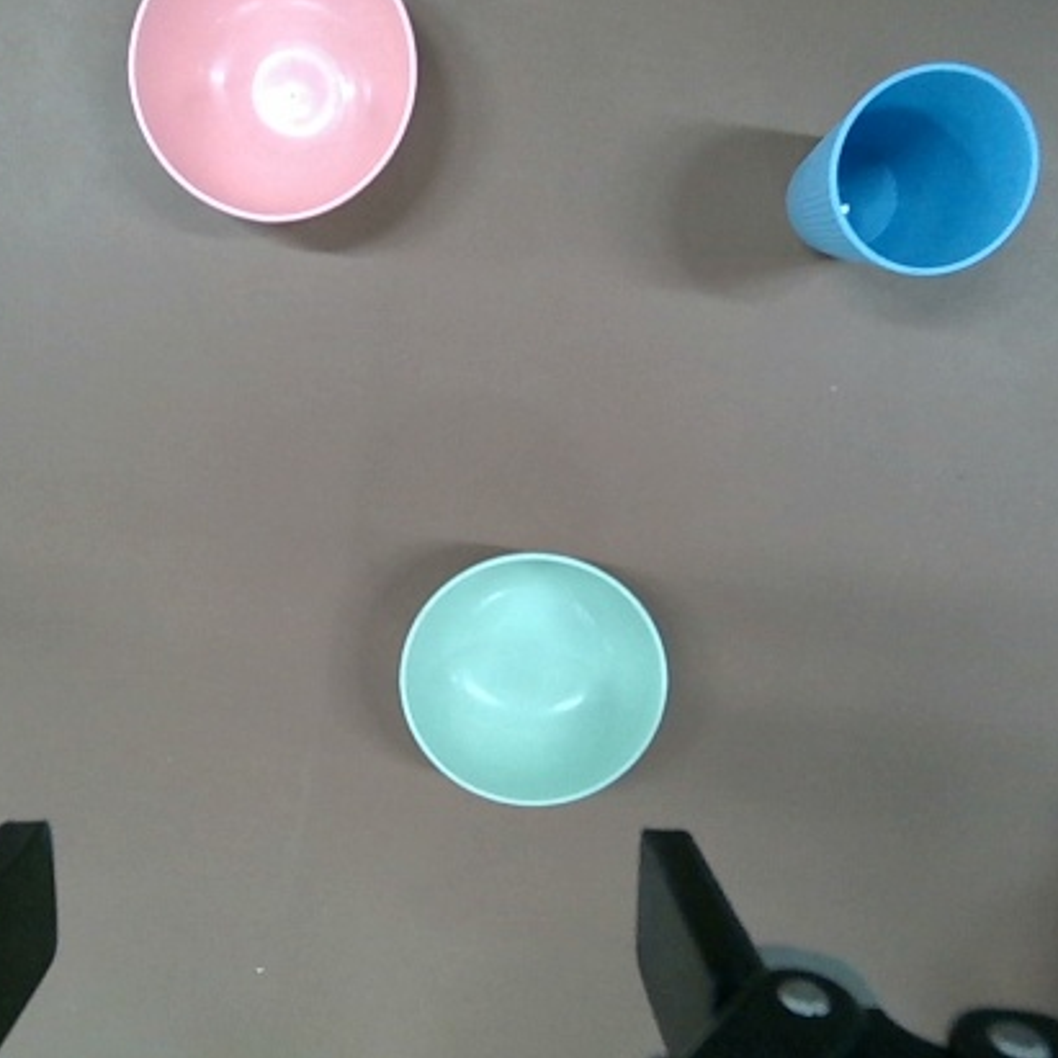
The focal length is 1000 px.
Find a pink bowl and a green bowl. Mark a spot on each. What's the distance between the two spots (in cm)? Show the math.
Pink bowl: pixel (274, 34), depth ≈ 49.8 cm
Green bowl: pixel (531, 678), depth ≈ 55.5 cm
Gap in the image plane ≈ 36.0 cm
Depth gap = 55.5 - 49.8 = 5.7 cm
Distance = sqrt(gap in the image plane^2 + depth gap^2) = sqrt(36.0^2 + 5.7^2) = 36.4 cm
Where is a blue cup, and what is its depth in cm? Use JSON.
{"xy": [920, 186], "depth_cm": 47.7}
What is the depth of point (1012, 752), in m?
0.549
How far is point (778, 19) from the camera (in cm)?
49.3
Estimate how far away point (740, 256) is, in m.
0.514
